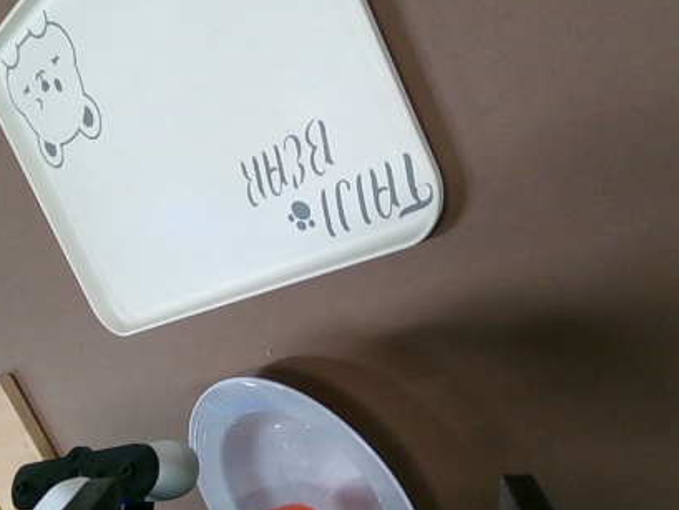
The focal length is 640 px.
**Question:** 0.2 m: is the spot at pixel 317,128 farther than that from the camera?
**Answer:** Yep.

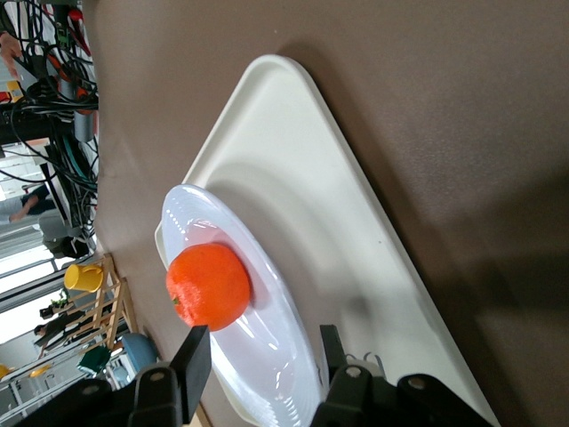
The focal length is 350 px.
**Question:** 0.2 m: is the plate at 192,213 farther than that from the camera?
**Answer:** Yep.

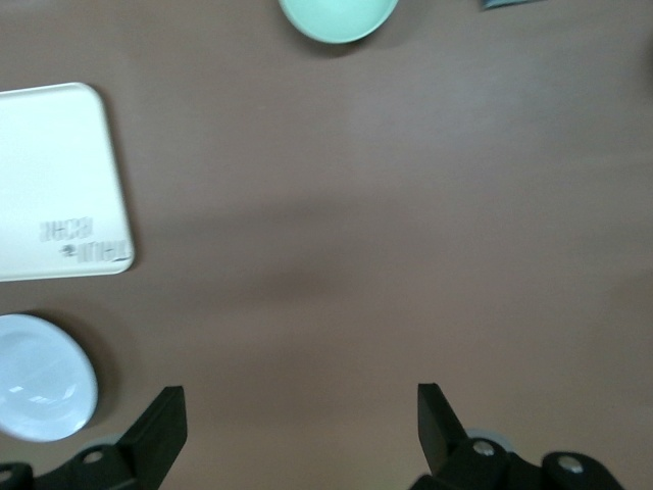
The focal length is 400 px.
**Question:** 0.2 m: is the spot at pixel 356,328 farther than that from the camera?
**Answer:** Yep.

